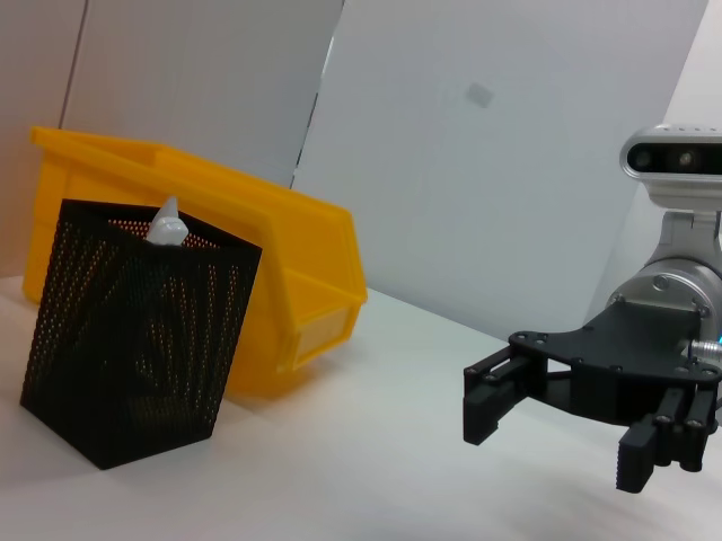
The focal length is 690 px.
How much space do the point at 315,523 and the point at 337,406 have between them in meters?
0.145

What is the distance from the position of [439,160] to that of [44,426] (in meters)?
0.595

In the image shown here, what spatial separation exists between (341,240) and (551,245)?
0.374 meters

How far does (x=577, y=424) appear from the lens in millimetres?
589

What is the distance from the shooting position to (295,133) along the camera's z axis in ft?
2.795

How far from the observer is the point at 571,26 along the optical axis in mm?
779

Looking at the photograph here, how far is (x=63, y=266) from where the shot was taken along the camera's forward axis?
0.329 m

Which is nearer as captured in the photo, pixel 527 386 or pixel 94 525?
pixel 94 525

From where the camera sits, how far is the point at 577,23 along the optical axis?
0.777 meters

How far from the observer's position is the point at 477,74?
81.2cm

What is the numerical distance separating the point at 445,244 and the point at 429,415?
370 mm

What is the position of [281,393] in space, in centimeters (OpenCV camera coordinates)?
(-4.9, 8.1, 46.4)

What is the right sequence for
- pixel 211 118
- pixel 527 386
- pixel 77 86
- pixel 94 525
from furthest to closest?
pixel 211 118, pixel 77 86, pixel 527 386, pixel 94 525

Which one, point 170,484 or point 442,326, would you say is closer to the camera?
point 170,484

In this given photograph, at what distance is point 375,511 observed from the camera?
0.357 meters

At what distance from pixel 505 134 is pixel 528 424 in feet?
1.264

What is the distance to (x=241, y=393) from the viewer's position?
44.4 cm

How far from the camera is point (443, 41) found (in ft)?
2.684

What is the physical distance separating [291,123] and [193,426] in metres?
0.541

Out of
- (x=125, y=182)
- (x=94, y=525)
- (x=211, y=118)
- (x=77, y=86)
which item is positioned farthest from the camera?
(x=211, y=118)

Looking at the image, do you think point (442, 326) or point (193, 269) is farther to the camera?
point (442, 326)

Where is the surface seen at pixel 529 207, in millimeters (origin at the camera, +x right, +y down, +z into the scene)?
(208, -78, 813)

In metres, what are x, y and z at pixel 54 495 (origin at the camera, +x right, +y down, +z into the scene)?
(-0.126, 0.094, 0.293)
